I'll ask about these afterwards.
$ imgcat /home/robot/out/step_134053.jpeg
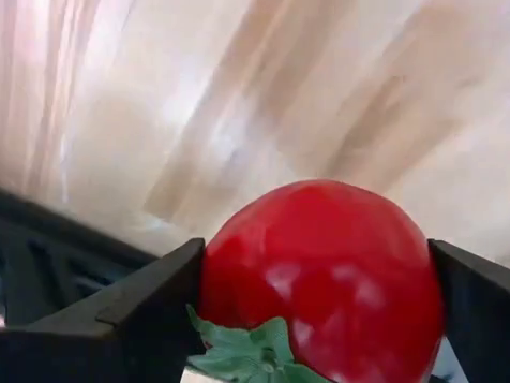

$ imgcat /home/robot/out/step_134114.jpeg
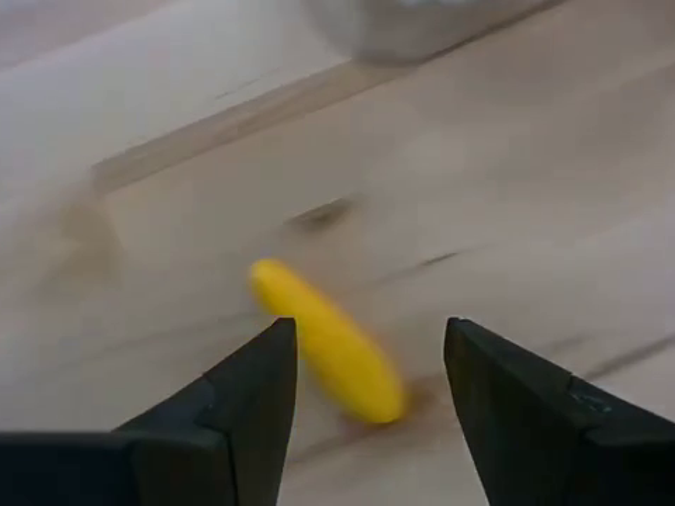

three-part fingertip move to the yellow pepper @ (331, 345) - left by 10 millimeters, down by 19 millimeters, forward by 28 millimeters
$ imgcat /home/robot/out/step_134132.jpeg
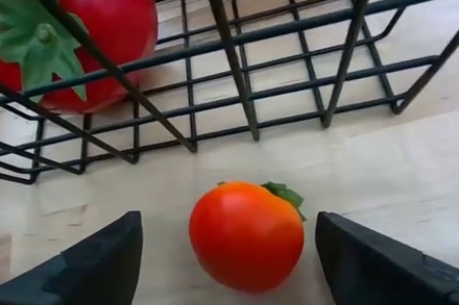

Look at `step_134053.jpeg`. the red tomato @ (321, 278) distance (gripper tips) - 33 millimeters
